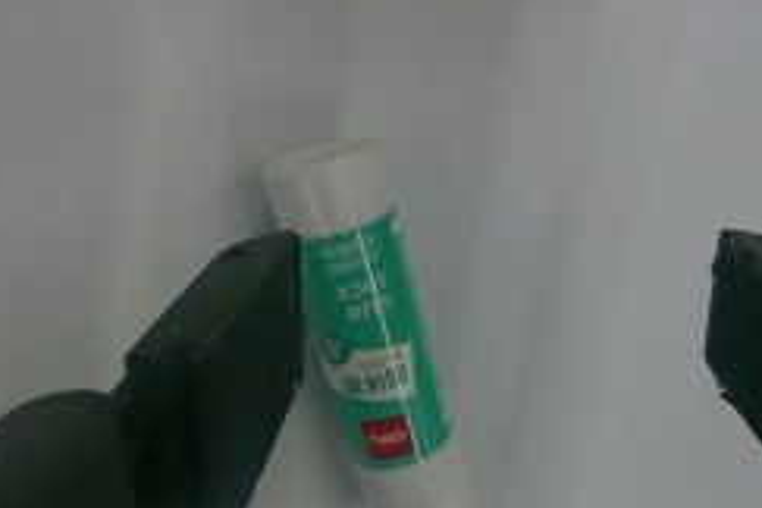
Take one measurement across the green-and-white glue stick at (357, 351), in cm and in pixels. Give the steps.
True size ≈ 2.2 cm
Endpoints: (321, 362), (424, 332)
Size in the image = √((424 − 321)² + (362 − 332)²) = 107 px
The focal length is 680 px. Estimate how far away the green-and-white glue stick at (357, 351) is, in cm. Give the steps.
Distance = focal length × true size / size in the image = 680 × 2.2 / 107 = 14.0 cm
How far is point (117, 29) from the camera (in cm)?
13.0
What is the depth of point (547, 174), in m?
0.181
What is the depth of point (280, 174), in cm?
13.4
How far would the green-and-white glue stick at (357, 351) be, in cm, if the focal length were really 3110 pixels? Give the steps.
Distance = focal length × true size / size in the image = 3110 × 2.2 / 107 = 63.9 cm
